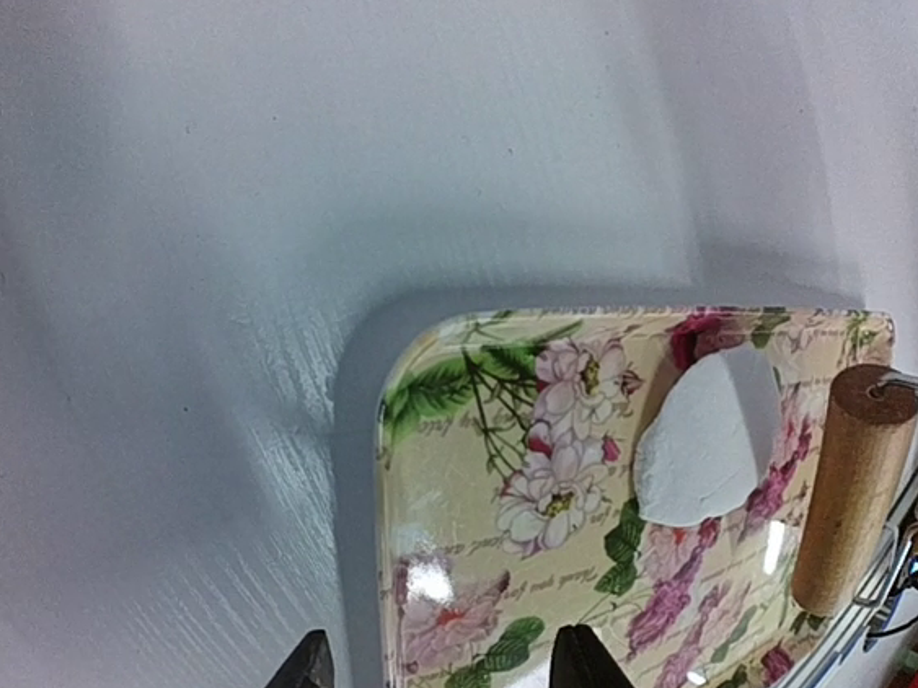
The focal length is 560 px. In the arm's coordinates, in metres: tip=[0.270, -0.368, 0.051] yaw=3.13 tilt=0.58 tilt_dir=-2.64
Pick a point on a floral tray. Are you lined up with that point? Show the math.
Floral tray: at (517, 537)
Going straight down, the gripper lands at: (358, 550)
Offset right in the picture ≈ 0.046 m
Offset up in the picture ≈ -0.005 m (as if seen from straight overhead; perspective puts the point's pixel above the landing spot)
Picture right, in the arm's axes = (cos(yaw), sin(yaw)) = (cos(3.13), sin(3.13)) = (-1.000, 0.012)
Picture up, in the arm's axes = (-sin(yaw), cos(yaw)) = (-0.012, -1.000)
Move = offset right · picture right + offset up · picture up = 0.046 · (-1.000, 0.012) + (-0.005) · (-0.012, -1.000) = (-0.046, 0.006) m
New position = tip + move = (0.270, -0.368) + (-0.046, 0.006) = (0.224, -0.362) m
Distance to move = √((-0.046)² + 0.006²) = 0.046 m
Lined up (within 0.02 m)? 0.046 ≥ 0.02, so no
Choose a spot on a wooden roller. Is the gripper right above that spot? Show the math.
Wooden roller: at (868, 431)
Going straight down, the gripper lands at: (358, 550)
Offset right in the picture ≈ 0.122 m
Offset up in the picture ≈ 0.029 m
Picture right, in the arm's axes = (cos(yaw), sin(yaw)) = (cos(3.13), sin(3.13)) = (-1.000, 0.012)
Picture up, in the arm's axes = (-sin(yaw), cos(yaw)) = (-0.012, -1.000)
Move = offset right · picture right + offset up · picture up = 0.122 · (-1.000, 0.012) + 0.029 · (-0.012, -1.000) = (-0.122, -0.028) m
New position = tip + move = (0.270, -0.368) + (-0.122, -0.028) = (0.148, -0.396) m
Distance to move = √((-0.122)² + (-0.028)²) = 0.125 m
Lined up (within 0.02 m)? 0.125 ≥ 0.02, so no
